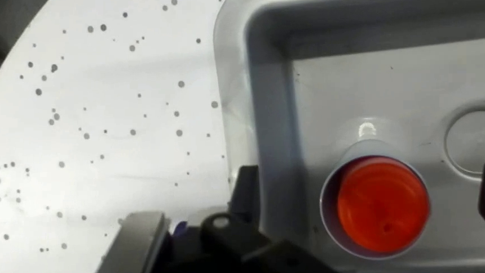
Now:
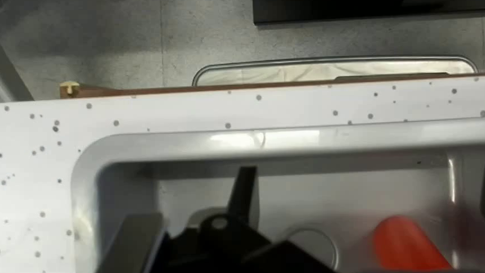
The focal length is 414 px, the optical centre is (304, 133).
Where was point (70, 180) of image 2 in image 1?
[211, 38]
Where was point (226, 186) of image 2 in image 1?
[372, 63]
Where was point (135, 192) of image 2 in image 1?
[275, 67]
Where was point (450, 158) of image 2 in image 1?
out of view
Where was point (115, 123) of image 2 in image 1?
out of view
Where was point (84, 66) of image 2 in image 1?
out of view
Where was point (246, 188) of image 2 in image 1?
on the gripper
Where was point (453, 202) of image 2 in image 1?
out of view
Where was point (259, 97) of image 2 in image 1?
out of view
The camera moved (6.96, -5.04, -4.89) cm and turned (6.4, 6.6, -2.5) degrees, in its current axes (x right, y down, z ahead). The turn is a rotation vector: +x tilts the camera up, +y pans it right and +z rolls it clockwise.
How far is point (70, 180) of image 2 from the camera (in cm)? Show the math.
Match in image 1: (211, 38)
Lens distortion: small
Without the rotation = (211, 38) rotated by (-6.4, -6.6, 2.5) degrees = (165, 78)
Parallax in y = 78 - 180 = -102 px
Pixels from centre = 78 - 133 = -55 px
Depth = (focal length * move down - pixels from centre * move ahead) / parallax = (414 * (-5.04) - (-55) * (-4.89)) / (-102) = (-2086.56 - 268.95) / (-102) = -2355.51 / (-102) = 23.1 cm
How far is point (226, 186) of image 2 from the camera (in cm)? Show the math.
Match in image 1: (372, 63)
Lens distortion: small
Without the rotation = (372, 63) rotated by (-6.4, -6.6, 2.5) degrees = (325, 112)
Parallax in x = 325 - 226 = 99 px
Pixels from centre = 325 - 304 = 21 px
Depth = (focal length * move right - pixels from centre * move ahead) / parallax = (414 * 6.96 - 21 * (-4.89)) / 99 = (2881.44 - (-102.69)) / 99 = 2984.13 / 99 = 30.1 cm
